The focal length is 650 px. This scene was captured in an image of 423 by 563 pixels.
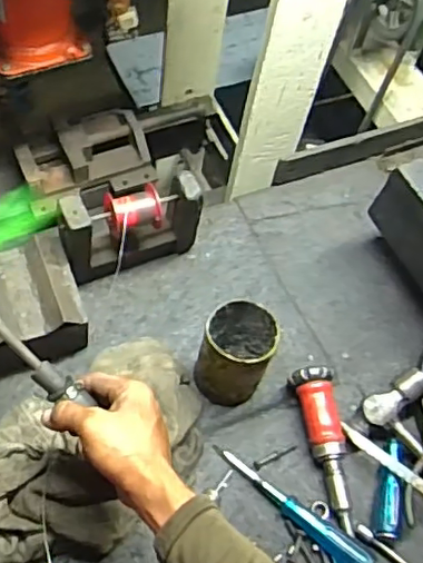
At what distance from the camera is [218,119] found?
138.8cm

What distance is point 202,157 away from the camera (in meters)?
1.492

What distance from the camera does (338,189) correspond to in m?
0.963

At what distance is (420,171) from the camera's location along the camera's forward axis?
0.777m

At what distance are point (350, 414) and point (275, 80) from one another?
0.480m

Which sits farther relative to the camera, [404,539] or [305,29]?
[305,29]

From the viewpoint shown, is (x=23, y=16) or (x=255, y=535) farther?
(x=23, y=16)

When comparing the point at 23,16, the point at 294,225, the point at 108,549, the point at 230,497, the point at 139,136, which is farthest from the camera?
the point at 139,136

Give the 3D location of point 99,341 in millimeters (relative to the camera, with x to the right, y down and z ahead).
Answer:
(-138, 73, 782)

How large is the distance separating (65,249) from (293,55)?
1.399ft

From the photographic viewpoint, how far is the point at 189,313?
81.2 cm

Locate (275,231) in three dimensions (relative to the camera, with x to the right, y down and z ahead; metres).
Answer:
(0.086, -0.067, 0.909)

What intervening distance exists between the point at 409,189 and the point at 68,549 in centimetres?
54.2

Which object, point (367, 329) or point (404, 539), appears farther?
point (367, 329)

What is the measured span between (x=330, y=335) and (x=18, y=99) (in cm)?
182.4

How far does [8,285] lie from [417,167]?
48.4 cm

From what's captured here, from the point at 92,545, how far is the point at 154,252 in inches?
14.29

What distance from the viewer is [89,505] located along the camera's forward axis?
0.616m

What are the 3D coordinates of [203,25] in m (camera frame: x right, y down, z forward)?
(-0.018, -0.462, 1.197)

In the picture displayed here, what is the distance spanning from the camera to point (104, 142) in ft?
3.557

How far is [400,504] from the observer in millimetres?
692

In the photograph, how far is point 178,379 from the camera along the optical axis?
2.301 feet

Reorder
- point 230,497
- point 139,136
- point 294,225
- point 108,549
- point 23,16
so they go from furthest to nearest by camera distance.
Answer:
point 139,136
point 294,225
point 23,16
point 230,497
point 108,549
